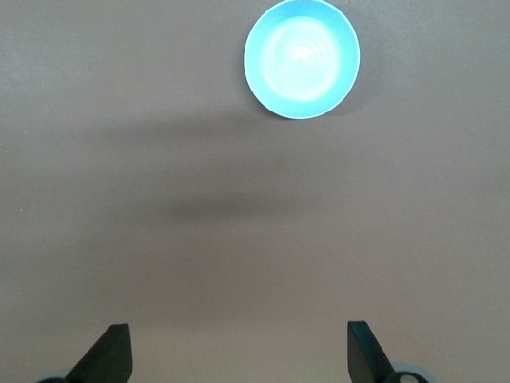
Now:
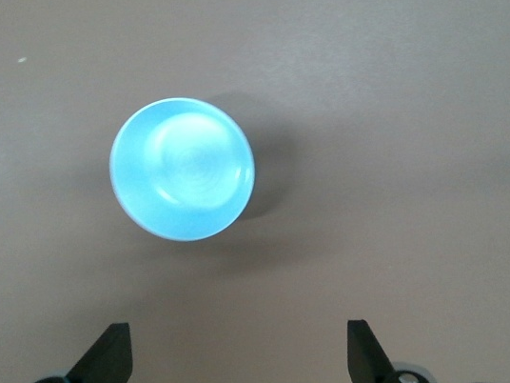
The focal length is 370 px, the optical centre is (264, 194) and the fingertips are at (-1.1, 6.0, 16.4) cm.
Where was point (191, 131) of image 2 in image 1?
[304, 34]
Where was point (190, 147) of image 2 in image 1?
[301, 45]
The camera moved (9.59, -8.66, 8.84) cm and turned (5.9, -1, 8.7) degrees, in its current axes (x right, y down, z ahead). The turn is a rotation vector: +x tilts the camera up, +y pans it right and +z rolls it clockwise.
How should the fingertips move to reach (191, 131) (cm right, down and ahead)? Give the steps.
Match in image 1: (304, 34)
Lens distortion: small
Without the rotation = (304, 34) rotated by (-5.9, 1, -8.7) degrees = (288, 73)
Disparity in x = 288 − 191 = 97 px
Pixels from centre = 288 − 264 = 24 px
Depth = (focal length × move right − pixels from centre × move ahead) ÷ disparity = (370 × 9.59 − 24 × 8.84) ÷ 97 = (3548.3 − 212.16) ÷ 97 = 3336.14 ÷ 97 = 34.4 cm
Right of the camera = (x − centre x) × depth ÷ focal length = (191 − 264) × 34.4 ÷ 370 = -6.8 cm
Down from the camera = (y − centre y) × depth ÷ focal length = (131 − 194) × 34.4 ÷ 370 = -5.9 cm
Offset = (right, down, depth) − fingertips = (-6.8, -5.9, 34.4) − (-1.1, 6.0, 16.4) = (-5.7, -11.9, 18.0) cm
Would the fingertips close on that exact spot? no
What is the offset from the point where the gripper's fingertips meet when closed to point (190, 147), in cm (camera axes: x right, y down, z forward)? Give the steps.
Match in image 1: (301, 45)
Lens distortion: small
Without the rotation = (301, 45) rotated by (-5.9, 1, -8.7) degrees = (287, 83)
Disparity in x = 287 − 190 = 97 px
Pixels from centre = 287 − 264 = 23 px
Depth = (focal length × move right − pixels from centre × move ahead) ÷ disparity = (370 × 9.59 − 23 × 8.84) ÷ 97 = (3548.3 − 203.32) ÷ 97 = 3344.98 ÷ 97 = 34.5 cm
Right of the camera = (x − centre x) × depth ÷ focal length = (190 − 264) × 34.5 ÷ 370 = -6.9 cm
Down from the camera = (y − centre y) × depth ÷ focal length = (147 − 194) × 34.5 ÷ 370 = -4.4 cm
Offset = (right, down, depth) − fingertips = (-6.9, -4.4, 34.5) − (-1.1, 6.0, 16.4) = (-5.8, -10.4, 18.1) cm
Would the fingertips close on that exact spot? no
